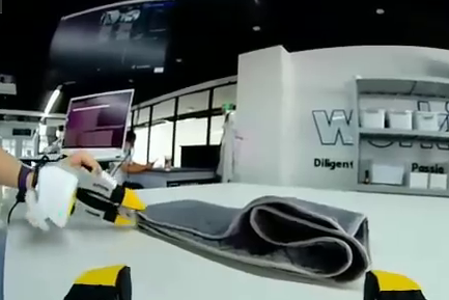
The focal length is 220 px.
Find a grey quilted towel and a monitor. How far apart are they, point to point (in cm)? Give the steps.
Grey quilted towel: pixel (293, 235), depth ~ 22.6 cm
Monitor: pixel (97, 117), depth ~ 68.9 cm
Difference across the image ~ 67.0 cm
Depth difference = 68.9 - 22.6 = 46.3 cm
Total distance = sqrt(difference across the image**2 + depth difference**2) = sqrt(67.0**2 + 46.3**2) = 81.4 cm
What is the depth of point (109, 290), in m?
0.071
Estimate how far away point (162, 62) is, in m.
0.653
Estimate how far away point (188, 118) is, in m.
4.540
